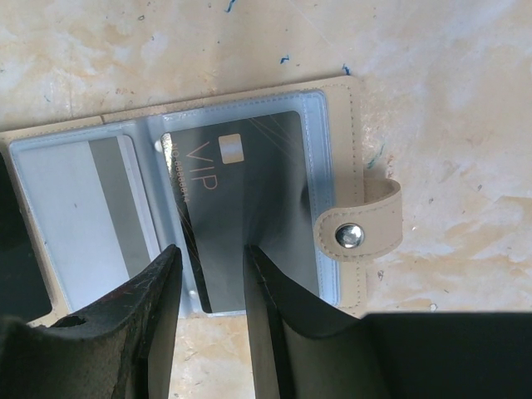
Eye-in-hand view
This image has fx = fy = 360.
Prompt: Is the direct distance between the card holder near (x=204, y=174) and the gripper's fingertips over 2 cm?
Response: yes

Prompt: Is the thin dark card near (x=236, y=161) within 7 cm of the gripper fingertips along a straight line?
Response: yes

